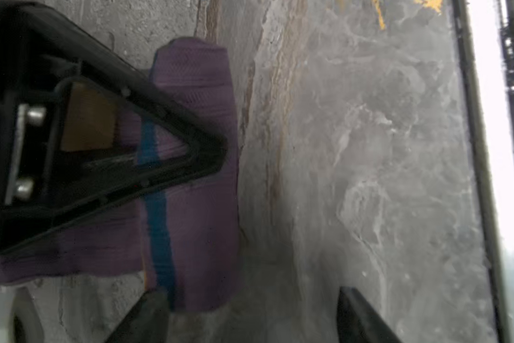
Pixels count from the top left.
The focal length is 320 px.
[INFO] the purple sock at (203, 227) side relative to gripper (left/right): Left.
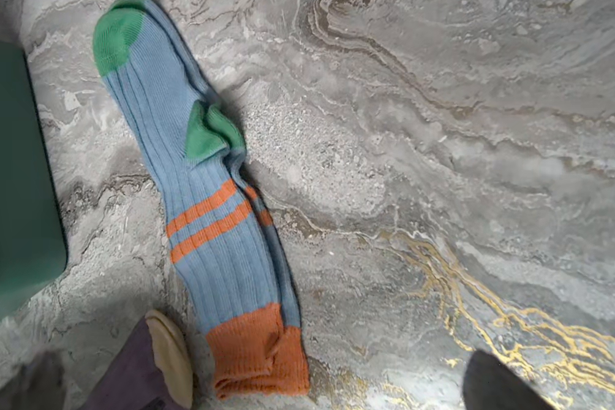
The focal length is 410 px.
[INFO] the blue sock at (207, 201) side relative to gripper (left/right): Left.
